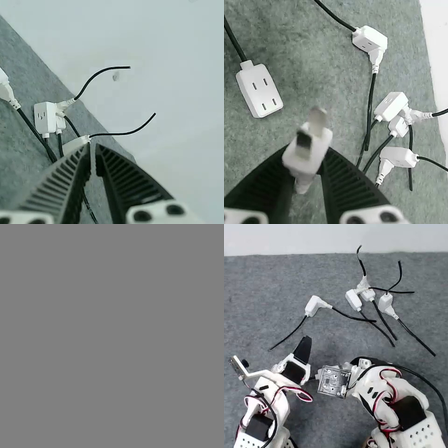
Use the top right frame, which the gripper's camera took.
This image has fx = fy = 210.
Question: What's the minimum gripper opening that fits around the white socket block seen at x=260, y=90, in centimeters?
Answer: 3.3 cm.

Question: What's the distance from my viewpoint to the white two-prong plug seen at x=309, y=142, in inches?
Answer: 4.4 in.

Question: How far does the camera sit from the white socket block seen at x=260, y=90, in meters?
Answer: 0.209 m.

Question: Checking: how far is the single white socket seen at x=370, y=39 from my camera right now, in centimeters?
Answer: 29.3 cm.

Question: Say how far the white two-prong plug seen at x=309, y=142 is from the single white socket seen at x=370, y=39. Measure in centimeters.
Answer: 22.8 cm.

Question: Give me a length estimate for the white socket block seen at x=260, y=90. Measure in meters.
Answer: 0.058 m.

